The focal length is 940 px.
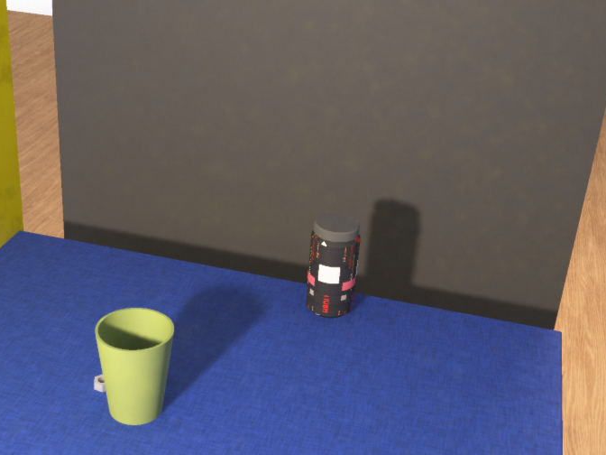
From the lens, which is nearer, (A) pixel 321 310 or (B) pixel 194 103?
(A) pixel 321 310

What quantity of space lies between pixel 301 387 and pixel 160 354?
8.00 inches

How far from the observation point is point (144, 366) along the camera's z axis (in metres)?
0.998

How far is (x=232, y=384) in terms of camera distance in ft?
3.686

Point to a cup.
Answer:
[134,368]

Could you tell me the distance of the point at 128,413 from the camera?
1.033 metres

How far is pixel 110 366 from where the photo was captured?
3.288ft

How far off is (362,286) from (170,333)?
1.873ft

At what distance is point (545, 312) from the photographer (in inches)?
58.19

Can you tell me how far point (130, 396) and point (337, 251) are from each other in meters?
0.341

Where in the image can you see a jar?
(333,264)

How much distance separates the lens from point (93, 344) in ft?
3.851

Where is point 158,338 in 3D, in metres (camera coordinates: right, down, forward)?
(-0.164, 0.127, 1.061)

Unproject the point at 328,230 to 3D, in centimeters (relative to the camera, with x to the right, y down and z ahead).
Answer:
(3.3, 0.4, 120.9)

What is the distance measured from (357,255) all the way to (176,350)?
26.8 centimetres

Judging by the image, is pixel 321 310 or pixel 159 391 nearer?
pixel 159 391

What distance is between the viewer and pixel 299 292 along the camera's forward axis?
4.332 feet

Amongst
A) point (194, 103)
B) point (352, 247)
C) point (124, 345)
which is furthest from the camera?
point (194, 103)

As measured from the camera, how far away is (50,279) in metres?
1.303
